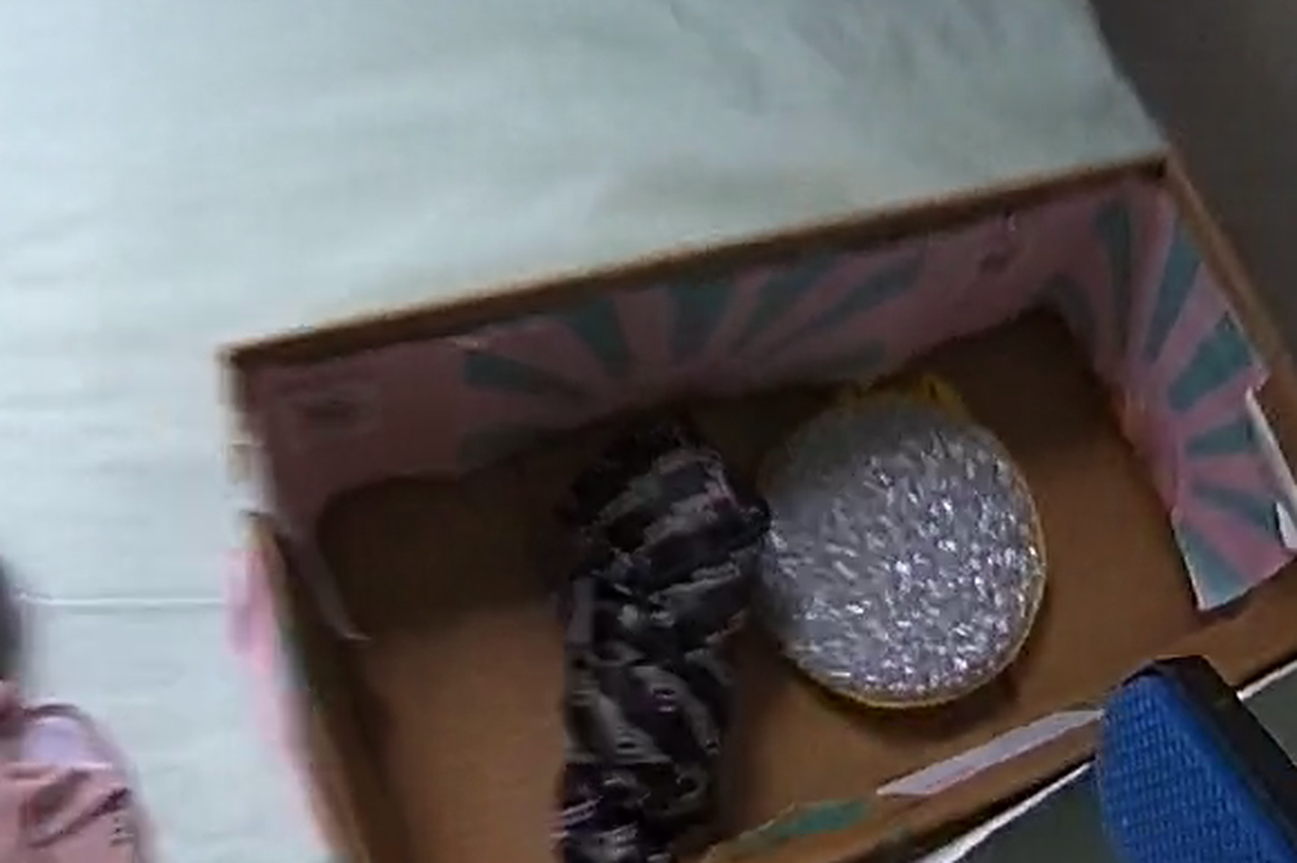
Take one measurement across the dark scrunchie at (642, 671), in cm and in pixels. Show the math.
Physical size ≈ 4.5 cm
Opposite edges: (561, 654), (733, 666)
Apparent size = √((733 - 561)² + (666 - 654)²) = 172 px
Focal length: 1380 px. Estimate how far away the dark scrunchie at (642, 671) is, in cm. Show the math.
Depth = focal length × physical size / apparent size = 1380 × 4.5 / 172 = 36.1 cm
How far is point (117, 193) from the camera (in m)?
0.41
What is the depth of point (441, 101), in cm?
45.1
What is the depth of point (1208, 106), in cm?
64.6
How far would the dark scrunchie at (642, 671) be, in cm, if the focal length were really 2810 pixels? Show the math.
Depth = focal length × physical size / apparent size = 2810 × 4.5 / 172 = 73.5 cm
